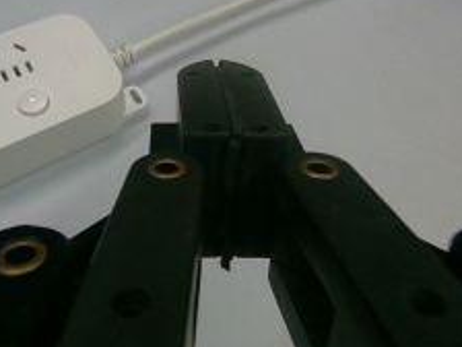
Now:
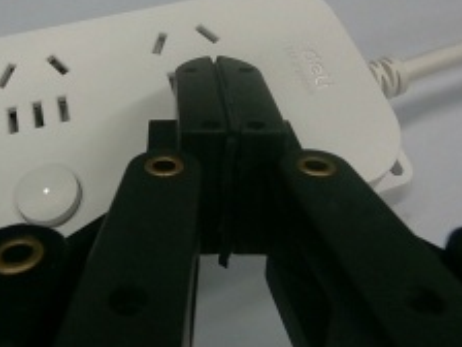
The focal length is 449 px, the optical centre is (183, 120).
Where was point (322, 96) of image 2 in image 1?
[83, 68]
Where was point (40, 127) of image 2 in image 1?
out of view
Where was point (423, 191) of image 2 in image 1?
[161, 112]
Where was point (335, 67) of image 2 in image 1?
[90, 53]
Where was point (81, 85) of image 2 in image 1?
out of view
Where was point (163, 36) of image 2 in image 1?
out of view
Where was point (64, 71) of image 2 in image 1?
out of view
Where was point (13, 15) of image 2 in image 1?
out of view
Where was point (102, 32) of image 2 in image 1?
out of view
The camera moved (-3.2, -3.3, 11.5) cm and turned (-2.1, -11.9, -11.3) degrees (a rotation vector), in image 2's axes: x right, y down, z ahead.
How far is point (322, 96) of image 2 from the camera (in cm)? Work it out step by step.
Match in image 1: (83, 68)
Lens distortion: small
Corrected for the turn = (83, 68) rotated by (2.1, 11.9, 11.3) degrees = (190, 43)
Shift in x = 190 - 322 = -132 px
Pixels from centre = 190 - 183 = 7 px
Depth = (focal length · move right - pixels from centre · move ahead) / shift = (449 · (-3.2) - 7 · 11.5) / (-132) = (-1436.8 - 80.5) / (-132) = -1517.3 / (-132) = 11.5 cm
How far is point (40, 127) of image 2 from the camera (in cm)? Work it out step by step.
Match in image 1: out of view, so can't triangulate
Depth by eye ≈ 11.3 cm
